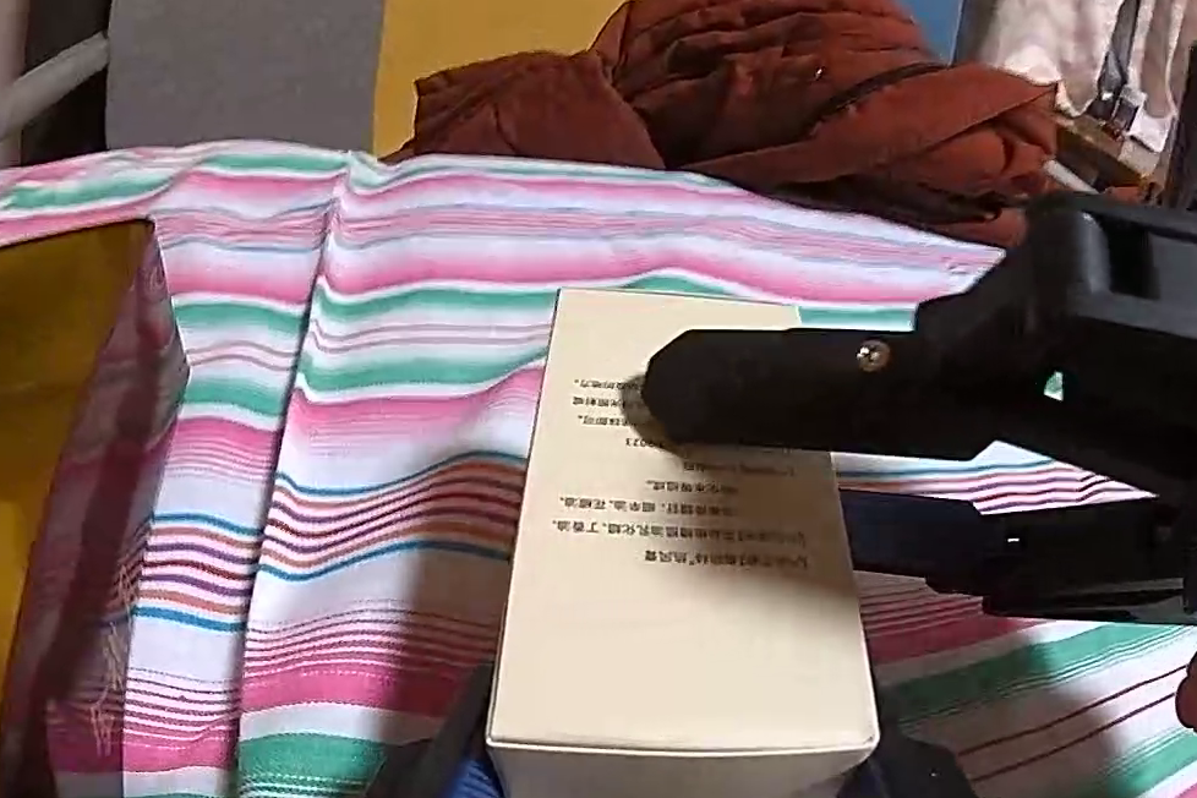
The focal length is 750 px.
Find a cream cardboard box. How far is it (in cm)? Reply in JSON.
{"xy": [681, 672], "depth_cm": 10.2}
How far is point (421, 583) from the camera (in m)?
0.156
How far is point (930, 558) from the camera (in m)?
0.169
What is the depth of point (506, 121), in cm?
43.8
